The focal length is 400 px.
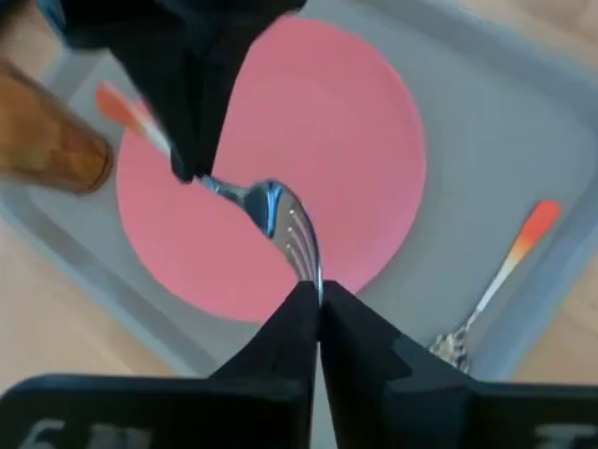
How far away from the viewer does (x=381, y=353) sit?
66 millimetres

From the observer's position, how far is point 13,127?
26.1 centimetres

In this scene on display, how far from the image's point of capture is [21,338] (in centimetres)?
34.7

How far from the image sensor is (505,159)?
31.4cm

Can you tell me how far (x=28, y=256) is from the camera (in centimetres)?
36.1

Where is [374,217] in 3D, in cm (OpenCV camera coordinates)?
(5.6, -0.5, 30.7)

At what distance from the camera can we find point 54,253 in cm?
34.1

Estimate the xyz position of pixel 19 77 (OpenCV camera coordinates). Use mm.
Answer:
(-189, -99, 261)

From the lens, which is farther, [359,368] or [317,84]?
[317,84]

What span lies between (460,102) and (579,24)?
11.1 cm

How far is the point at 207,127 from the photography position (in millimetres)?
155

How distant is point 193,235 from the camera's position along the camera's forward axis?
0.327 meters

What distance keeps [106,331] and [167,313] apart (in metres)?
0.060

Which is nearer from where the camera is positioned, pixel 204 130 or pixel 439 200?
pixel 204 130

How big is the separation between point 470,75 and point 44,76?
1.300 feet

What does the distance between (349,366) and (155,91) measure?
4.28 inches

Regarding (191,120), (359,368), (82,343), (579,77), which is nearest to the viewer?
(359,368)

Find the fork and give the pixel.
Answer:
[288, 231]
